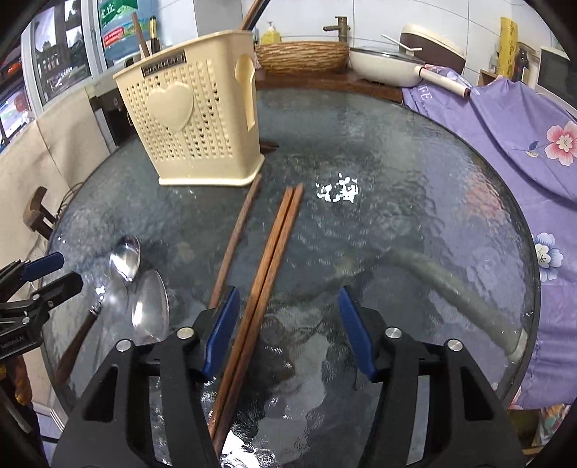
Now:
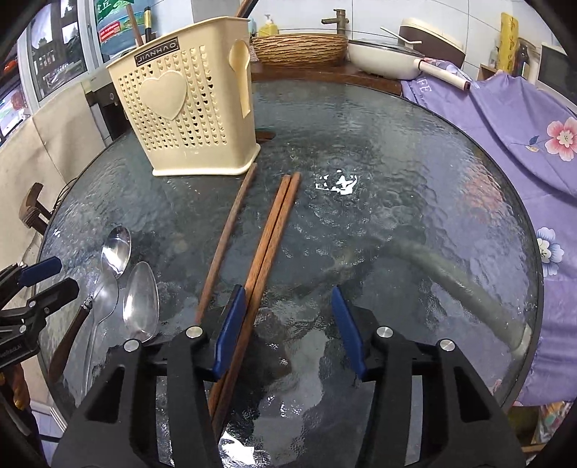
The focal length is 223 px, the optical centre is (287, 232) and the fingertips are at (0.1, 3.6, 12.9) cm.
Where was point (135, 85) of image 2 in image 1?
[142, 96]
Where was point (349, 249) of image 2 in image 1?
[350, 258]
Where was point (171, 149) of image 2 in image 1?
[177, 160]
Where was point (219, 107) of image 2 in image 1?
[225, 120]
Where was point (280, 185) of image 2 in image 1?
[283, 197]
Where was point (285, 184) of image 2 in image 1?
[288, 196]
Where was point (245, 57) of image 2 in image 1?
[249, 71]
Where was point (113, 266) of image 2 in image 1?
[122, 274]
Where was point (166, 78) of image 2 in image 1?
[173, 90]
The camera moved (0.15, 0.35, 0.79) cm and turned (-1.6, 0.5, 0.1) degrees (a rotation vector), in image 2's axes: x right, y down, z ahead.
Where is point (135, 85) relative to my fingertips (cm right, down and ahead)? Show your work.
Same point in image 1: (142, 96)
Lens distortion: too large to triangulate
Depth by eye ≈ 14.1 cm
Right of the camera ≈ -14.9 cm
Down from the camera ≈ -14.3 cm
From the fingertips = (right, down, depth) - fingertips = (-14.9, -14.3, 14.1) - (0.1, 3.6, 12.9) = (-15.0, -17.9, 1.2) cm
Between the fingers? no
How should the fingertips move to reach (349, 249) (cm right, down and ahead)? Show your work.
Same point in image 1: (350, 258)
Lens distortion: small
Without the rotation = (350, 258) rotated by (1.6, -0.5, -0.1) degrees = (348, 252)
Disparity in y = 252 - 249 = 3 px, too small to triangulate
Depth by eye ≈ 15.6 cm
Right of the camera = (x - centre x) · depth / focal length = (349 - 287) · 15.6 / 223 = 4.3 cm
Down from the camera = (y - centre y) · depth / focal length = (249 - 232) · 15.6 / 223 = 1.2 cm
From the fingertips = (right, down, depth) - fingertips = (4.3, 1.2, 15.6) - (0.1, 3.6, 12.9) = (4.2, -2.4, 2.7) cm
Between the fingers? no
